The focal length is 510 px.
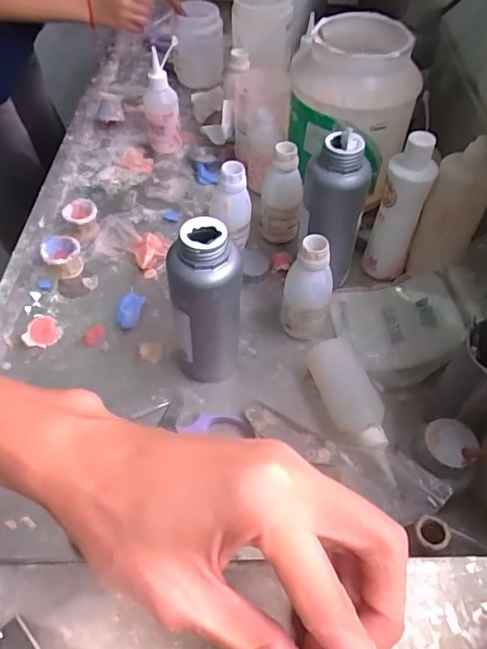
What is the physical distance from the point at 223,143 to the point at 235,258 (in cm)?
41.5

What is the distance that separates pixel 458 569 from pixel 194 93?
885 millimetres

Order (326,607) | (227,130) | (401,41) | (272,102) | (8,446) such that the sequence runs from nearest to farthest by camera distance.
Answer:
(326,607) < (8,446) < (401,41) < (272,102) < (227,130)

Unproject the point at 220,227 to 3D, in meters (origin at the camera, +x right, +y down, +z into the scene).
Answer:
(-0.019, -0.081, 0.423)

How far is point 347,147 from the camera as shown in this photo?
51.3 cm

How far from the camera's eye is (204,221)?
42.7cm

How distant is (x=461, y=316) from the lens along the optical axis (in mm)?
560

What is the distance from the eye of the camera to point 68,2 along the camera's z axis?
971mm

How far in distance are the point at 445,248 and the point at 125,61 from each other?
2.704 feet

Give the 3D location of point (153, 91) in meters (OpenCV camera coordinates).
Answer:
(-0.132, -0.341, 0.742)

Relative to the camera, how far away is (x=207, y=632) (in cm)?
17.2

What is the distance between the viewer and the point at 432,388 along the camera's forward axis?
1.742 ft

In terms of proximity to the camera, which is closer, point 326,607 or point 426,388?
point 326,607

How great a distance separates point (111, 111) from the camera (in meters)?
0.830

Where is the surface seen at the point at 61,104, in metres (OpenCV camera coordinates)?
(-0.484, -0.586, 1.351)

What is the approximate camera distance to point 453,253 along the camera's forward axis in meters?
0.585

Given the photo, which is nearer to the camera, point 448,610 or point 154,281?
point 448,610

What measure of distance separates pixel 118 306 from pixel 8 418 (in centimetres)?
40.3

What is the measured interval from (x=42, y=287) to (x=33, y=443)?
1.542 feet

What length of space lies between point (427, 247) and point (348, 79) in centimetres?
21.7

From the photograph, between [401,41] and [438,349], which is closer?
[438,349]

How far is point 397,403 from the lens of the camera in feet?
1.791

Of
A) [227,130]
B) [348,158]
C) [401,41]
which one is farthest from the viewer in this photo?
[227,130]
